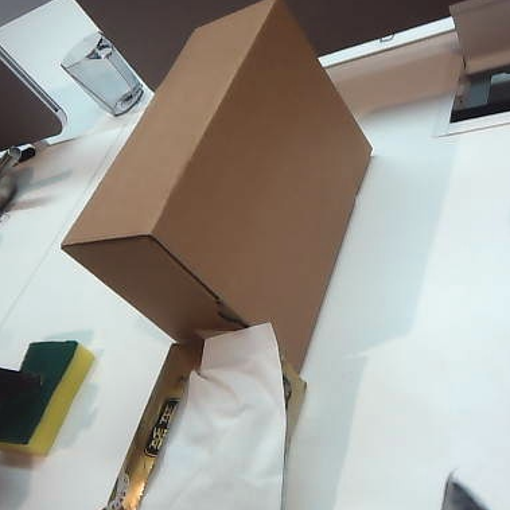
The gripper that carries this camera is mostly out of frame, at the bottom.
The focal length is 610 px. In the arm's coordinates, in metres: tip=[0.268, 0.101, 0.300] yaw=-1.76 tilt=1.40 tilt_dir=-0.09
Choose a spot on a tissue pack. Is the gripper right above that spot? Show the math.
Tissue pack: at (215, 455)
Going straight down, the gripper lands: below the image
Offset right in the image ~ -0.147 m
Offset up in the image ~ 0.148 m
Image right, in the arm's axes = (cos(yaw), sin(yaw)) = (cos(-1.76), sin(-1.76)) = (-0.188, -0.982)
Image up, in the arm's axes = (-sin(yaw), cos(yaw)) = (0.982, -0.188)
Move = offset right * image right + offset up * image up = -0.147 * (-0.188, -0.982) + 0.148 * (0.982, -0.188) = (0.173, 0.117) m
Goal = tip + move = (0.268, 0.101) + (0.173, 0.117) = (0.441, 0.218) m
Length of the move = sqrt(0.173**2 + 0.117**2) = 0.209 m
Lined up (within 0.02 m)? 0.209 >= 0.02, so no
